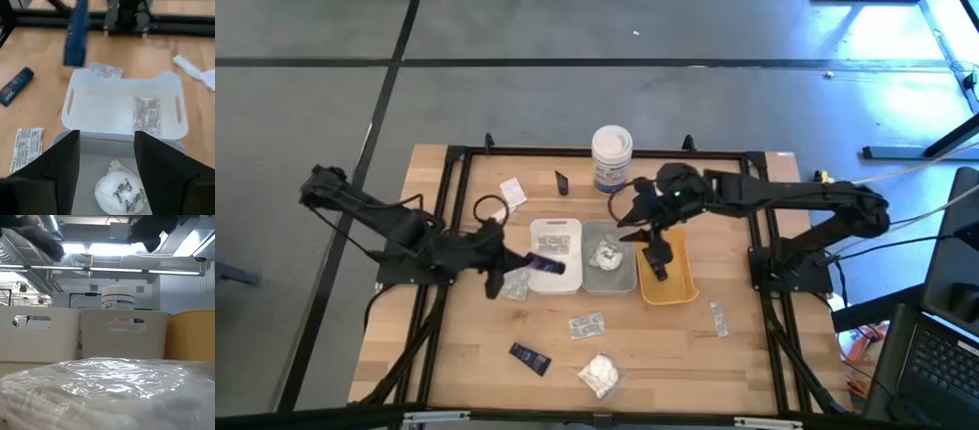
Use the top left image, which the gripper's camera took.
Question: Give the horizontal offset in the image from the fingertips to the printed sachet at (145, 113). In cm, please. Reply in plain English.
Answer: The left/right gap between the gripper fingers and the printed sachet at (145, 113) measures 10.1 cm right.

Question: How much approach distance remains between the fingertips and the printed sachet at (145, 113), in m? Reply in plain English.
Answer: The axial distance from the jaws to the printed sachet at (145, 113) is 0.268 m.

